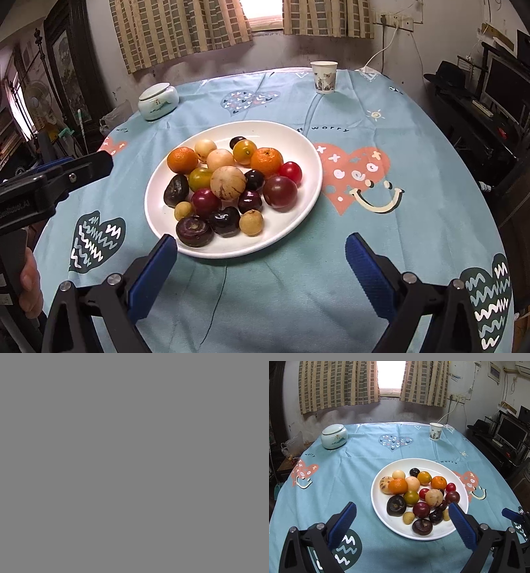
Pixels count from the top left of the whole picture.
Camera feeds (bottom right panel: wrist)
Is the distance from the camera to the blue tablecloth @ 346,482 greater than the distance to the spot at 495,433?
No
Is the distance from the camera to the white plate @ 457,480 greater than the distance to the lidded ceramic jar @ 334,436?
No
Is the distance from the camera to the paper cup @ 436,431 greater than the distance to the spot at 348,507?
Yes
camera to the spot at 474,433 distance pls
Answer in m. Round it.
It's 1.12 m away.
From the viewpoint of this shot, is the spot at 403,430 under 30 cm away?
No
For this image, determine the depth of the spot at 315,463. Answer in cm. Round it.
Close to 37 cm.
